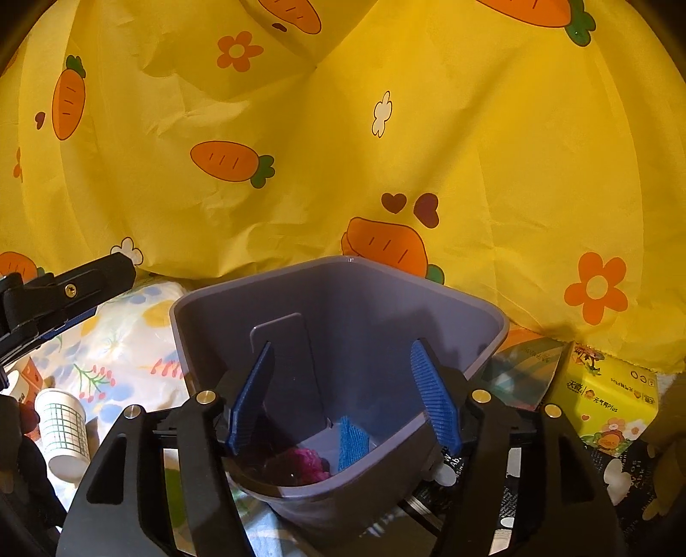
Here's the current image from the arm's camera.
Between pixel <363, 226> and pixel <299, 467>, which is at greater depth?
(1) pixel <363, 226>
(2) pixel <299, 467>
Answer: 1
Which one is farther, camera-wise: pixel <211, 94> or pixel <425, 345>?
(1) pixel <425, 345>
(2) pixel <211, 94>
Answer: 2
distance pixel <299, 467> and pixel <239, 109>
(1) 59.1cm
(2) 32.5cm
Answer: 1
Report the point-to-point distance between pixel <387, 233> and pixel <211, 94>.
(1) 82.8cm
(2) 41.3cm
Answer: 2
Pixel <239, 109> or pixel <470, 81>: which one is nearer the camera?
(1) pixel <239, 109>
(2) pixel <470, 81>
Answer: 2
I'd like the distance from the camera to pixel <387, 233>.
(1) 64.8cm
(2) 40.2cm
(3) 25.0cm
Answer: 2
